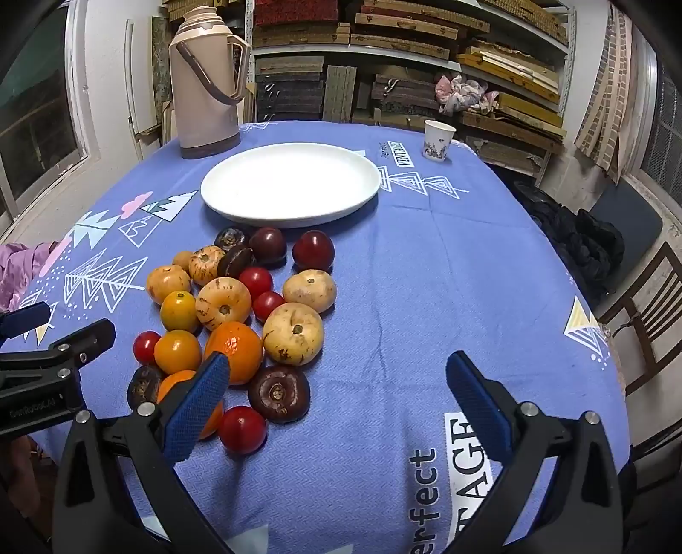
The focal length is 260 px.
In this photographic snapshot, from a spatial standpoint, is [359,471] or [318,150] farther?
[318,150]

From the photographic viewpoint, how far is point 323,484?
0.13 m

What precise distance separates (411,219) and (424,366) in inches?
8.28

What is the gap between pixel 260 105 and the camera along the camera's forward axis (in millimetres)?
1244

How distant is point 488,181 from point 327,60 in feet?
4.03

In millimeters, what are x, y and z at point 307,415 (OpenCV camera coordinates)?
(-20, 94, 165)

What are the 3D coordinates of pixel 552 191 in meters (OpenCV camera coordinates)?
(1.419, -0.593, 1.215)

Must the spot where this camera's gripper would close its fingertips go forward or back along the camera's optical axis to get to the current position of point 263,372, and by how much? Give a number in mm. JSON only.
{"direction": "forward", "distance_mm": 38}

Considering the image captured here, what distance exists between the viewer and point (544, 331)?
0.22 metres

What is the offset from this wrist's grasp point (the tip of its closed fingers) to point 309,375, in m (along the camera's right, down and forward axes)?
(-0.022, 0.034, 0.059)

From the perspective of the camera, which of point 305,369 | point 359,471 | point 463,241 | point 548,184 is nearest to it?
point 359,471

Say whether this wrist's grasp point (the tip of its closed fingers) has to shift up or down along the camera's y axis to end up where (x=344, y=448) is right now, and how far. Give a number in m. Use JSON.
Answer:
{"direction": "down", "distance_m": 0.076}

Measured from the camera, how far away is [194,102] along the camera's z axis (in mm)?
405

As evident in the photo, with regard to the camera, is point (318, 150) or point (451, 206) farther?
point (318, 150)

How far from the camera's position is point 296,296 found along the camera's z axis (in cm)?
20.7

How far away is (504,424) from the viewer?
5.9cm

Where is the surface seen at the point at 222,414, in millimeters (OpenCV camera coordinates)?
(-74, 87, 143)

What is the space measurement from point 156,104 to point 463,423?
2.00 meters

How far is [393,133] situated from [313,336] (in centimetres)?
67.7

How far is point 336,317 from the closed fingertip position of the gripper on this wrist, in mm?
98

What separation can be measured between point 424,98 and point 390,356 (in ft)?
4.83

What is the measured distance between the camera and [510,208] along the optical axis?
1.293 ft

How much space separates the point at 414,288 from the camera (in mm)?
254

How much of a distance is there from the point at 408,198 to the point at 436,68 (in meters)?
1.35

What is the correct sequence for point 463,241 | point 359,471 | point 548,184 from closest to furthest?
1. point 359,471
2. point 463,241
3. point 548,184

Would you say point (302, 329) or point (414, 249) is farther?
point (414, 249)

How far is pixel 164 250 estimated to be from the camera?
277 millimetres
